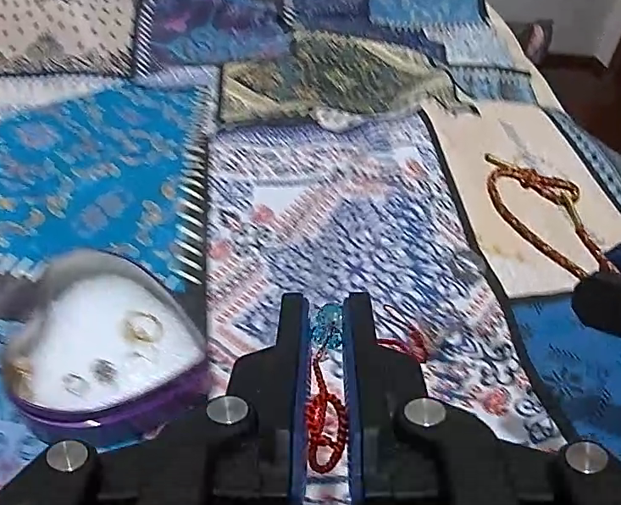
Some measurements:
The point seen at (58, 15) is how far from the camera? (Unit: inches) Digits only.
19.7
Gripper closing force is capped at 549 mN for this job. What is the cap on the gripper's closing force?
549 mN
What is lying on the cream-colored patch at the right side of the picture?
It is a looped, knotted cord in red and gold tones.
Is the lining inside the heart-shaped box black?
No, it's white.
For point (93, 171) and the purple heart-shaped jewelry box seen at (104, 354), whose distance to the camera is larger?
point (93, 171)
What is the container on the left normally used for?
Holding jewelry
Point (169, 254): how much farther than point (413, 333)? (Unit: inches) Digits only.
2.4
